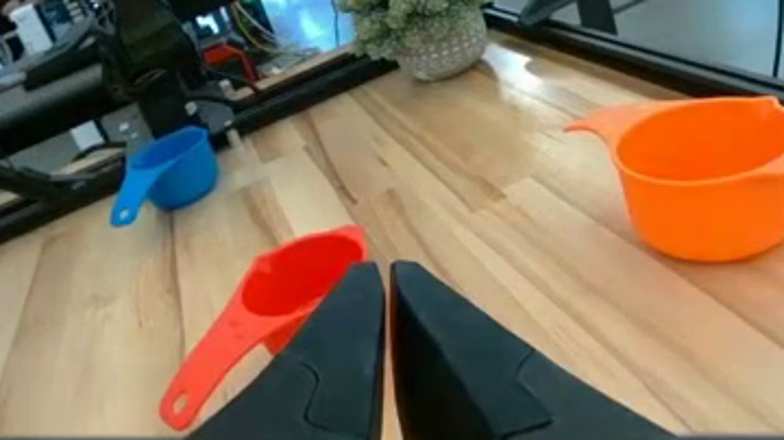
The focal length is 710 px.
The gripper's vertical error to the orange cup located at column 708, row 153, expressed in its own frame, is 71 mm down.
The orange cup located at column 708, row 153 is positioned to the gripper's right.
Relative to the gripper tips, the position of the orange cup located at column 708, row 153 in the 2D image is higher.
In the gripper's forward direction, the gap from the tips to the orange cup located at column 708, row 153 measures 261 mm.
